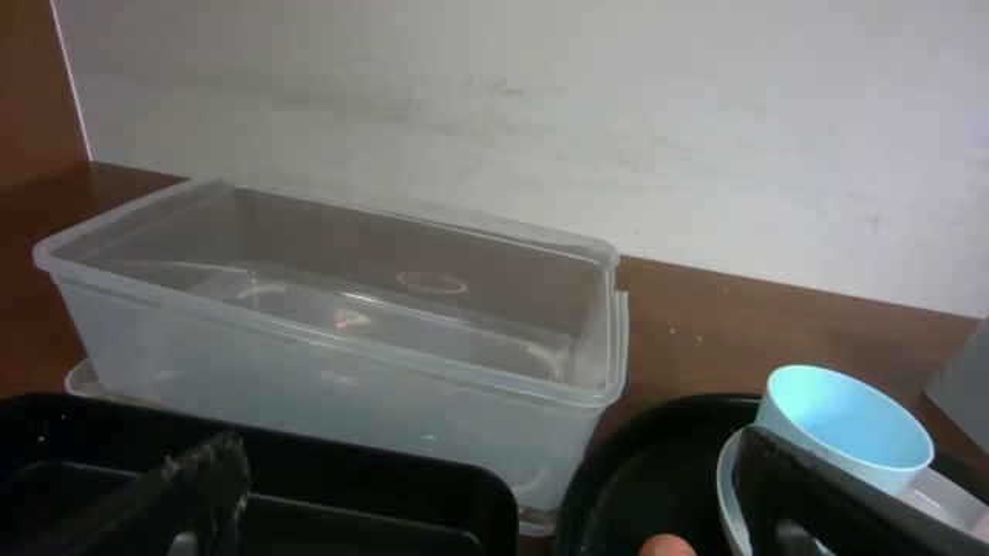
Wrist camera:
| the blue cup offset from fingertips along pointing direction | 6.5 in |
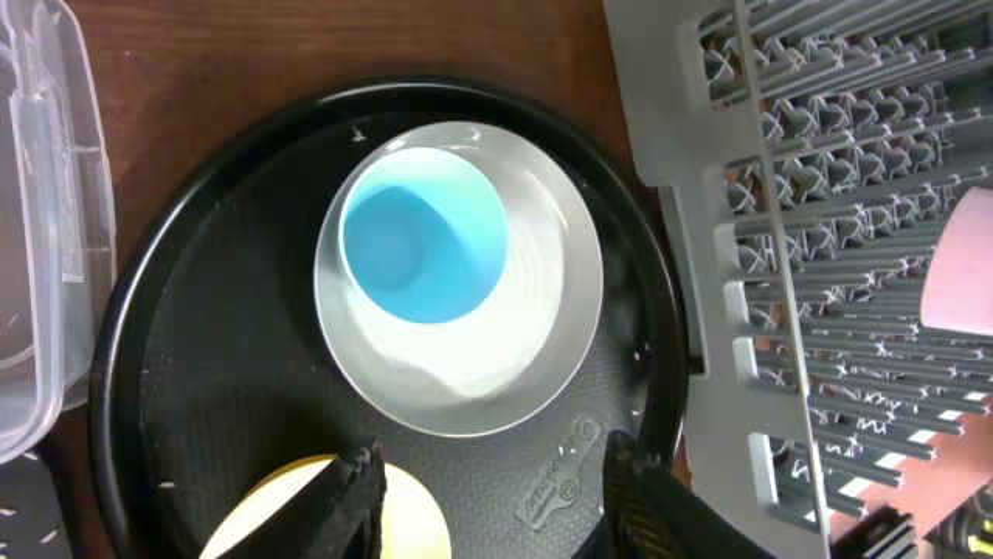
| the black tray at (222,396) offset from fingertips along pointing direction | 5.3 in |
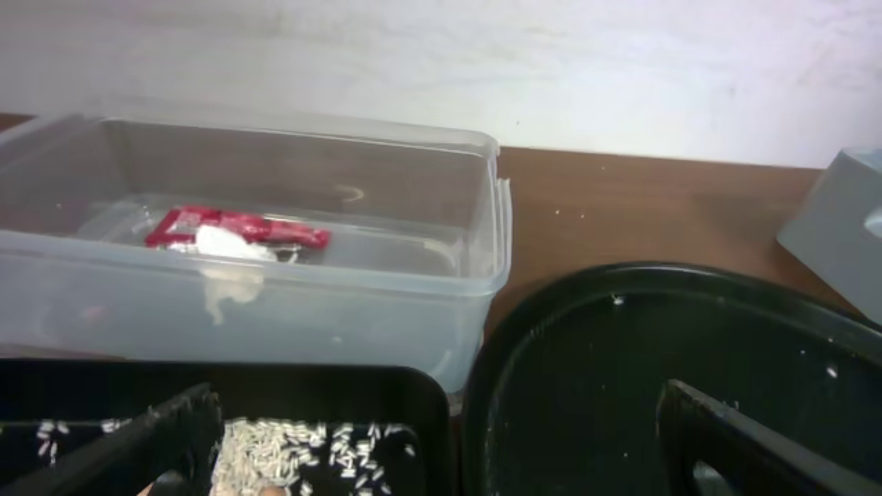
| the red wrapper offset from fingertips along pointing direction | 10.9 in |
